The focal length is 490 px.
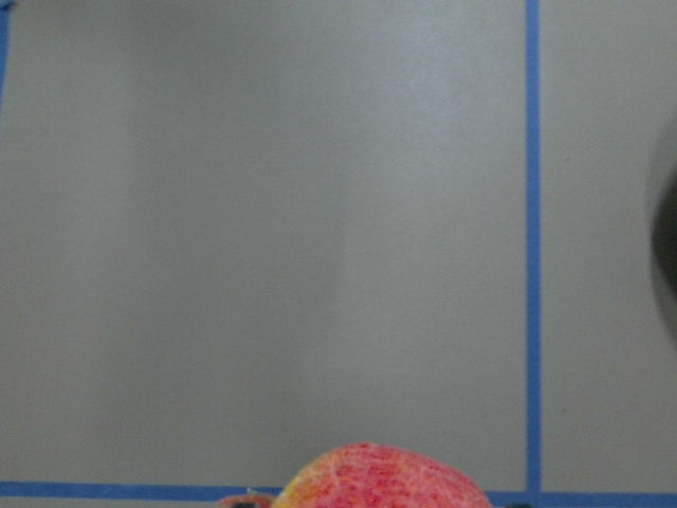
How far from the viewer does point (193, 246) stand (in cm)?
34.8

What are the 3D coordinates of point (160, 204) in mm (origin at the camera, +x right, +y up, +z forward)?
(-128, 34, 351)

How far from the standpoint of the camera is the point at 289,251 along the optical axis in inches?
13.71

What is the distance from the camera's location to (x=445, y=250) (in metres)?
0.35

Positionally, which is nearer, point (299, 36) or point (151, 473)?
point (151, 473)

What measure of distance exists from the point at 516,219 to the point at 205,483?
283 mm

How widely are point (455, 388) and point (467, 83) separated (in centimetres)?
22.4

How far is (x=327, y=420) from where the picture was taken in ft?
1.10

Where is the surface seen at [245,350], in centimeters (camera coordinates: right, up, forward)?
(-6.4, -6.9, 33.9)

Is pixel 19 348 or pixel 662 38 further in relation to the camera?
pixel 662 38

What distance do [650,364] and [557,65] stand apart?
228 millimetres

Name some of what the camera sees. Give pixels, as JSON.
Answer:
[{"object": "red fruit", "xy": [381, 477]}]

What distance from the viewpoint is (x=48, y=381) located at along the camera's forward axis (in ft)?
1.10

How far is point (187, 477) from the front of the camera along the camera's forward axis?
0.33 m

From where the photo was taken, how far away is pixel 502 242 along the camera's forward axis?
1.150 feet

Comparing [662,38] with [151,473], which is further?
[662,38]

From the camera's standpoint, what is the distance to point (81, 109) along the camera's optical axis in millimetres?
359

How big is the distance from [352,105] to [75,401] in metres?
0.29
